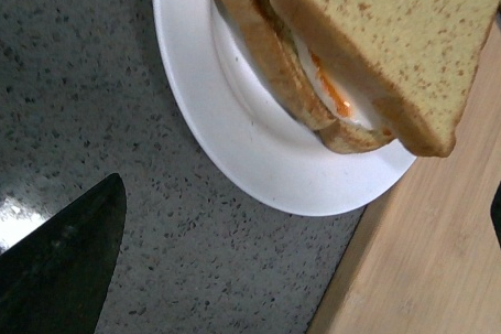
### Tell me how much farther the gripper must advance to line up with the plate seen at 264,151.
Estimated 8 cm.

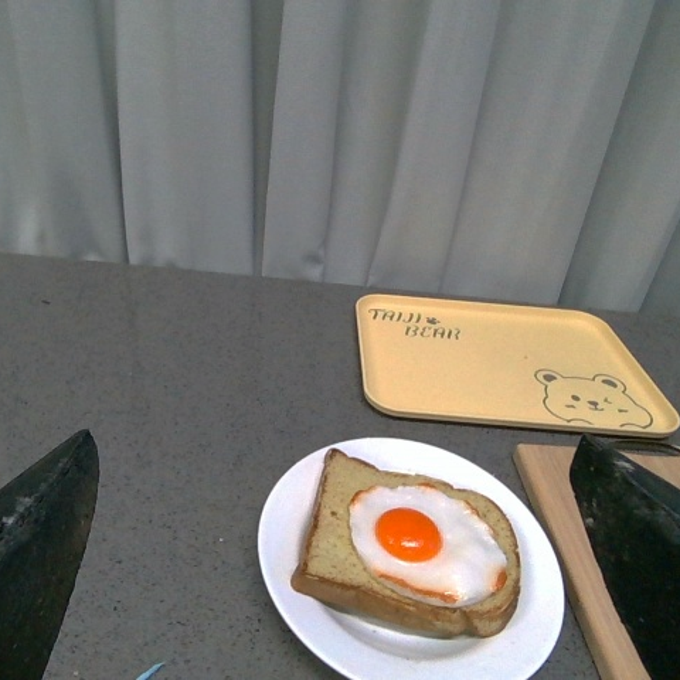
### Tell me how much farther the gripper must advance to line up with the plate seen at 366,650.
Estimated 12 cm.

